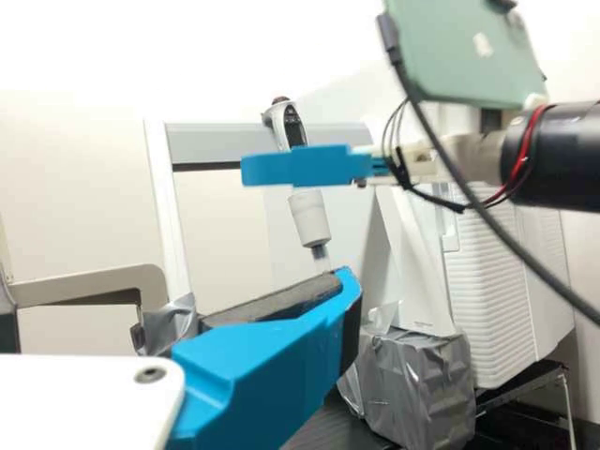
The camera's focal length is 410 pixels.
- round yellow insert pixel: Can't see any round yellow insert.
- camera depth of pixel 96,90 (mm): 844
- pixel 522,351 observed depth (mm): 549
